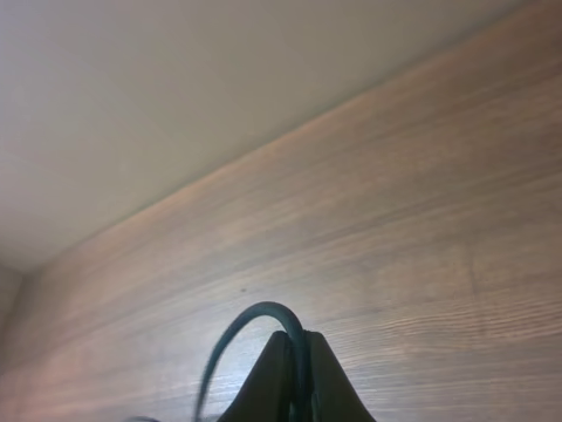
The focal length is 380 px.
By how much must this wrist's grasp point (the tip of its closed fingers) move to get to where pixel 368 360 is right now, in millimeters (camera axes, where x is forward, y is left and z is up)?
(275, -82, -112)

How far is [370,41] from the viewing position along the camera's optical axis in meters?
0.512

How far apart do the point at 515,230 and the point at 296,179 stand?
0.302 meters

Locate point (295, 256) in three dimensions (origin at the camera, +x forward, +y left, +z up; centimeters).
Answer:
(49.3, -2.0, -5.8)

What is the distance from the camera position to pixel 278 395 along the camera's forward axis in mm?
63

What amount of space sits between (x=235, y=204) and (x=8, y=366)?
2.186ft

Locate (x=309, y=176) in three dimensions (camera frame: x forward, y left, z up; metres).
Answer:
(0.549, -0.043, 0.050)

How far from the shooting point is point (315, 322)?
16.80 inches

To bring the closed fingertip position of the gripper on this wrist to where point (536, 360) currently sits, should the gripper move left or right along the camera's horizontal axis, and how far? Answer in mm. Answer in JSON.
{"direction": "right", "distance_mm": 196}

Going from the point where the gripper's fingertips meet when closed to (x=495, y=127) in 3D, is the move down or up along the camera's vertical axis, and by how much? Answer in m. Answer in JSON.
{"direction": "up", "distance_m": 0.126}

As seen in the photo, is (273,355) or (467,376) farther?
(467,376)

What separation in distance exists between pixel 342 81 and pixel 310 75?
1.93 inches

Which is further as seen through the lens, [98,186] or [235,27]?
[98,186]

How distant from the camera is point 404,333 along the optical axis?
359mm

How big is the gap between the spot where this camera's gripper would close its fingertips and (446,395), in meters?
0.284

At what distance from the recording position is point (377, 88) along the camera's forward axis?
0.550m

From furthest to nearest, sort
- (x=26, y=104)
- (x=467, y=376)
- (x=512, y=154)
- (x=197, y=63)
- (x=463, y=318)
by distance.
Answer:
(x=26, y=104), (x=197, y=63), (x=512, y=154), (x=463, y=318), (x=467, y=376)

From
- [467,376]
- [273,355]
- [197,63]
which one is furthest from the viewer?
[197,63]

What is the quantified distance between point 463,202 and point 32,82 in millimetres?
612

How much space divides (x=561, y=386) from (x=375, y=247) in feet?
0.675

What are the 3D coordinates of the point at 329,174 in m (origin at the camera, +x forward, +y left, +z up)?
(0.526, -0.069, 0.051)

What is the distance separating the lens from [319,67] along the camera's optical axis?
545mm

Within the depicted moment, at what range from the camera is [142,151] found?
69.1cm

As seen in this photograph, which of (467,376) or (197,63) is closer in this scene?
(467,376)

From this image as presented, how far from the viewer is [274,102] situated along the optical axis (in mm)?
599

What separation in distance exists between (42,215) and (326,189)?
0.663 metres

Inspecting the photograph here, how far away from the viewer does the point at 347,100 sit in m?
0.578
